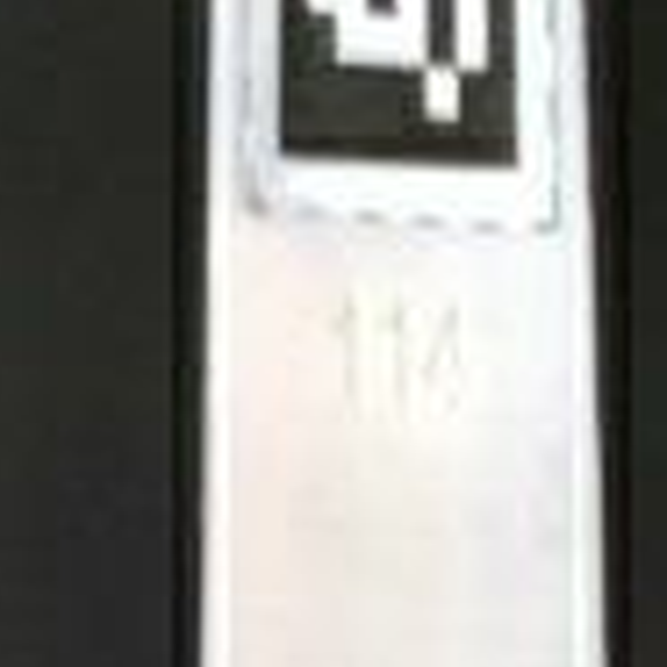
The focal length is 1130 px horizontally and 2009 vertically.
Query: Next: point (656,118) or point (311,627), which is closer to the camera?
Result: point (311,627)
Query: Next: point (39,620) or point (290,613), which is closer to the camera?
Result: point (290,613)
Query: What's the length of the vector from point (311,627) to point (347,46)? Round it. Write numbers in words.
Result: three centimetres
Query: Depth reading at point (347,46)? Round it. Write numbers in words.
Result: ten centimetres
